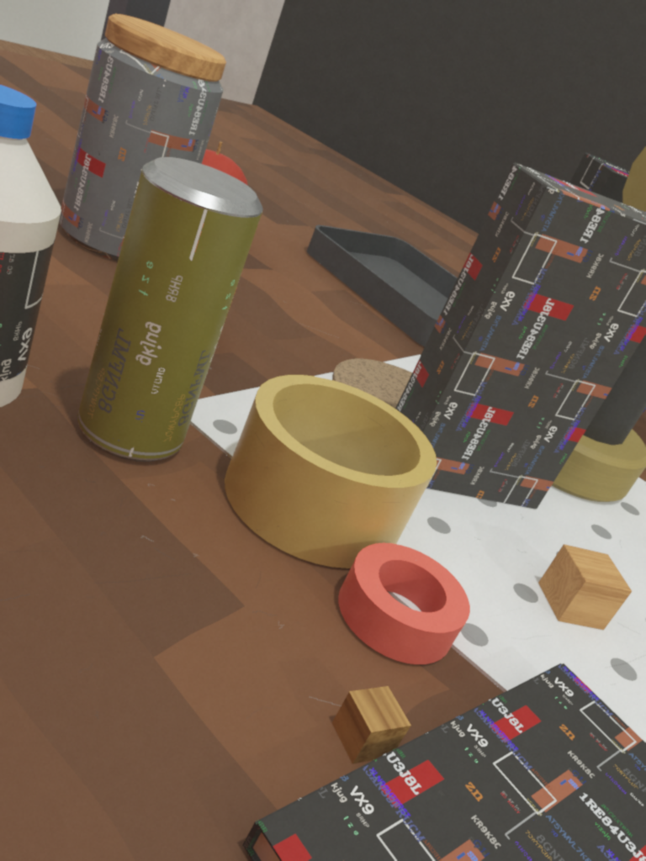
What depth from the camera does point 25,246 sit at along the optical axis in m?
0.344

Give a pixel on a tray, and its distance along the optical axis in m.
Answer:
[393,268], 0.819 m

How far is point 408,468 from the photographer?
0.404m

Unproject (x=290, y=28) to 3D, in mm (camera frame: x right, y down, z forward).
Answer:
(-52, -647, 1303)

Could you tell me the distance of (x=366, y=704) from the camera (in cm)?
28.7

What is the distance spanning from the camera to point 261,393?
38.5 centimetres

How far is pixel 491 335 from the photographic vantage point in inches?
16.46

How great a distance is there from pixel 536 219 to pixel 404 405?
13.2 centimetres

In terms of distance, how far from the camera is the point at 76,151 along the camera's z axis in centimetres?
56.4

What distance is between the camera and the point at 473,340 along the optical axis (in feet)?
1.369

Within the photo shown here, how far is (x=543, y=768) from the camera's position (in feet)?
0.972

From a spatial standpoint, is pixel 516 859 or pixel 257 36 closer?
pixel 516 859

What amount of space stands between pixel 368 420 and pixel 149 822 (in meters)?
0.234

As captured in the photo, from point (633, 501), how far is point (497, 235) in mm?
245

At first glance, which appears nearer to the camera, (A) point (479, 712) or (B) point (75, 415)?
(A) point (479, 712)

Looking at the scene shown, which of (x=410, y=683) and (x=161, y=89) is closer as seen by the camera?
(x=410, y=683)

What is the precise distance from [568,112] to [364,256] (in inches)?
16.74

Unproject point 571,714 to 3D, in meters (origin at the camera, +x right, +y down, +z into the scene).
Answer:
(0.100, 0.115, 0.328)
